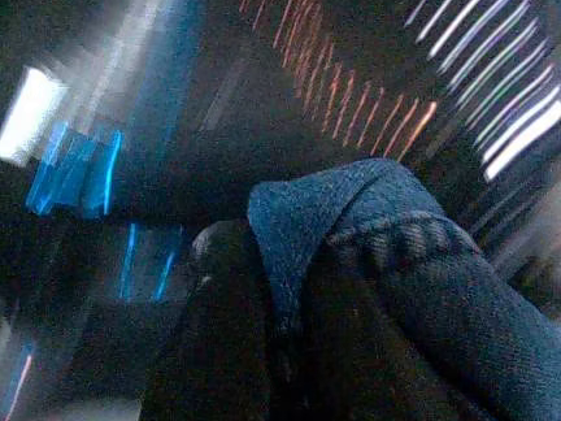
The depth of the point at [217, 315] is 68 mm.
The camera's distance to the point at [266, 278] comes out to 81 mm.
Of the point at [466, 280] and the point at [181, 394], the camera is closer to the point at [181, 394].
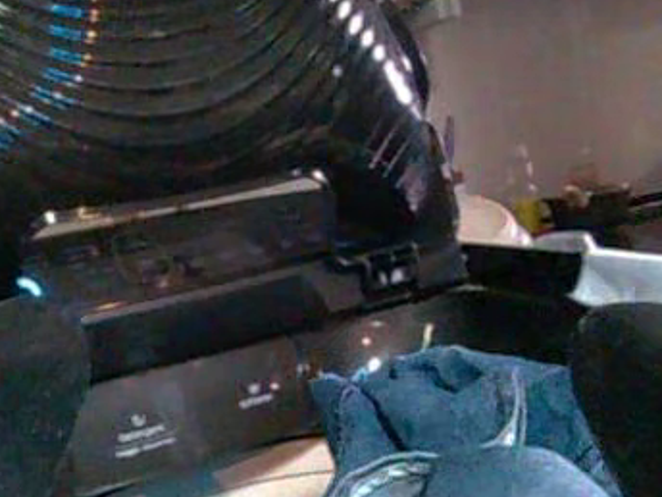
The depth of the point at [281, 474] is 607 mm.
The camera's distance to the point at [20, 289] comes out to 492 mm.
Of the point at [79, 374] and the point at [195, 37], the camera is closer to the point at [79, 374].
